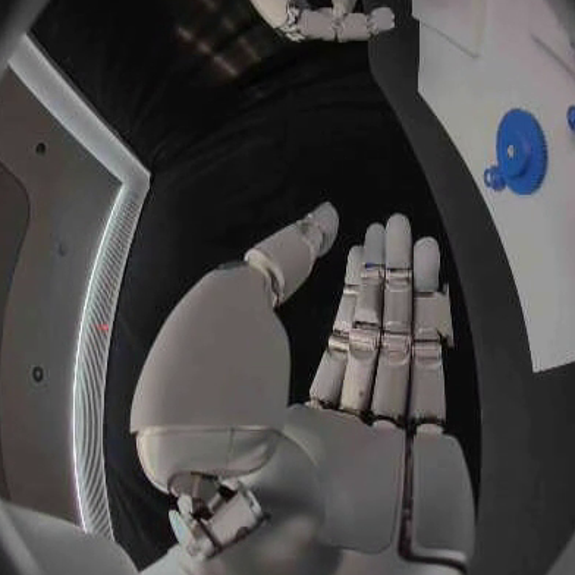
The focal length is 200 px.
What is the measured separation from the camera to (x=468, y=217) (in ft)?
0.66

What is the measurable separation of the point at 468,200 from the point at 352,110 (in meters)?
0.79

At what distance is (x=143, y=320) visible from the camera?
1056 mm

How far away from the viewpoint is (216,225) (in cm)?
92.7

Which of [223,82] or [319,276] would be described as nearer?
[319,276]

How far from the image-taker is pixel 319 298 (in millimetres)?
618

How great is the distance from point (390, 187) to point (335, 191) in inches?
8.00

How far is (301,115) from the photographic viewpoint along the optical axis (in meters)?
0.87

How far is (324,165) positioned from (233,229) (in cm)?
44.7

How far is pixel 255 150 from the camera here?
94.2cm

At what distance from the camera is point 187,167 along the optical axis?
1.23 m

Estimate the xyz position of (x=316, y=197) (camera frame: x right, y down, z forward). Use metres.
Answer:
(0.106, -0.274, 0.727)

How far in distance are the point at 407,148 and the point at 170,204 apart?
4.509 feet

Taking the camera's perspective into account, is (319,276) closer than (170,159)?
Yes

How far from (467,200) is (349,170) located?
1.834ft

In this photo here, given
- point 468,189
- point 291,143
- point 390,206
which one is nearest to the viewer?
point 468,189

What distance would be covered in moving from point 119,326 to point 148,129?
1204 millimetres

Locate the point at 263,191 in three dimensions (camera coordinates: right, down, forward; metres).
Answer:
(-0.109, -0.339, 0.847)

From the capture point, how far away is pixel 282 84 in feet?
3.12

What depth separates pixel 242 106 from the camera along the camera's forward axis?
1.11 metres

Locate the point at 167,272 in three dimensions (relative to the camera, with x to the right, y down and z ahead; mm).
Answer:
(-678, -72, 1028)

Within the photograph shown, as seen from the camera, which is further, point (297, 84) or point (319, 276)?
point (297, 84)

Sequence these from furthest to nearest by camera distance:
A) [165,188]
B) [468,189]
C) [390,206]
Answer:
[165,188] > [390,206] > [468,189]
